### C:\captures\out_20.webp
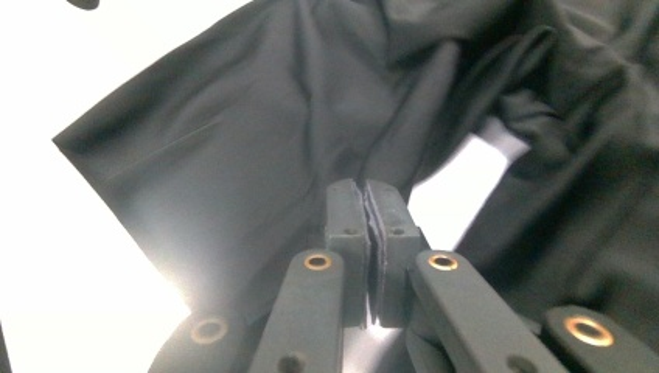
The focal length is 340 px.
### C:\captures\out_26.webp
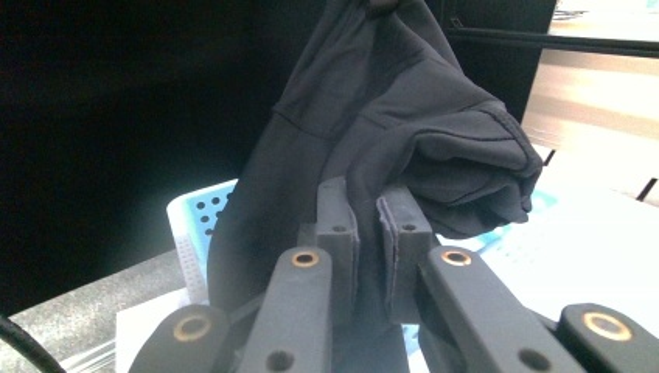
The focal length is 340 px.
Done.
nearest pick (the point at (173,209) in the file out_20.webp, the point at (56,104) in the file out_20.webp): the point at (173,209) in the file out_20.webp
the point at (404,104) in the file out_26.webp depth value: 15.9 centimetres
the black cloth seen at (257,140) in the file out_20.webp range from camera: 15.4 centimetres
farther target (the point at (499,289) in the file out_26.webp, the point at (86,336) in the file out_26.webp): the point at (86,336) in the file out_26.webp
